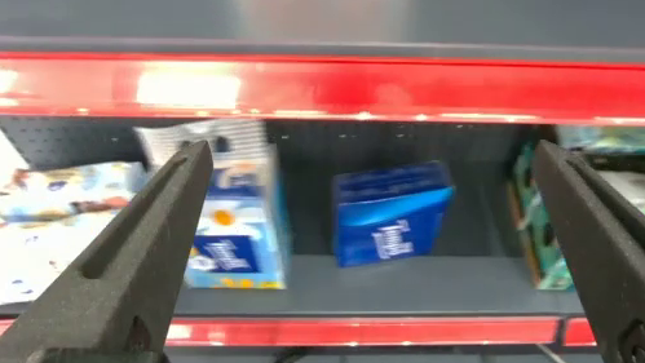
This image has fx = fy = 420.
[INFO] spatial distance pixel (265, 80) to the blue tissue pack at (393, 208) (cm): 31.4
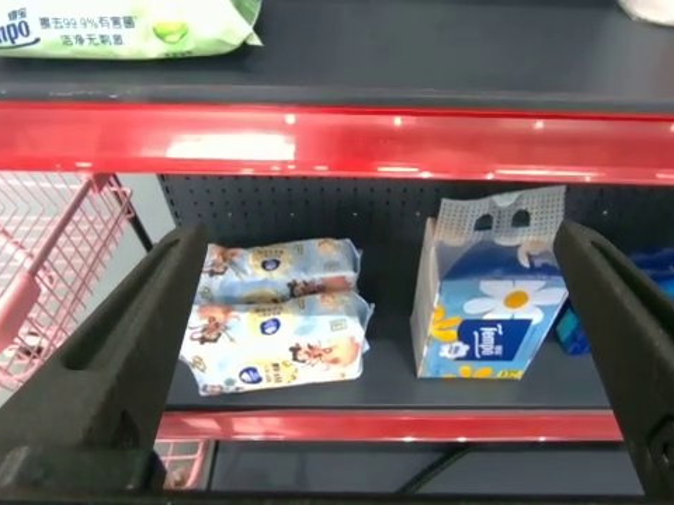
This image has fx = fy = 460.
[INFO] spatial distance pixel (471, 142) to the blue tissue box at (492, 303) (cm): 25.9
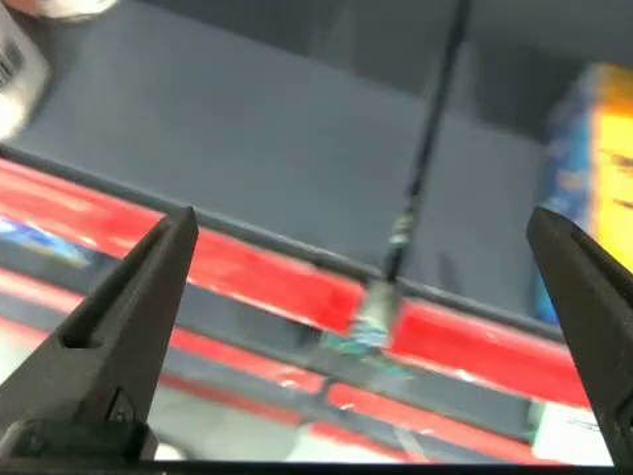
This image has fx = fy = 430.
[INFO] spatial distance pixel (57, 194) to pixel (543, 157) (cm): 29.6
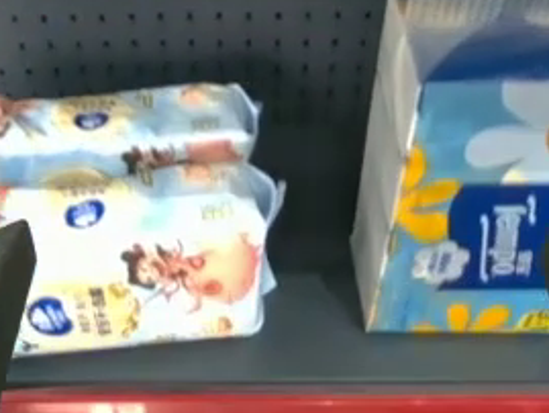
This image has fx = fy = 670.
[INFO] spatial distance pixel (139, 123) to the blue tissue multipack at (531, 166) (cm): 25.3
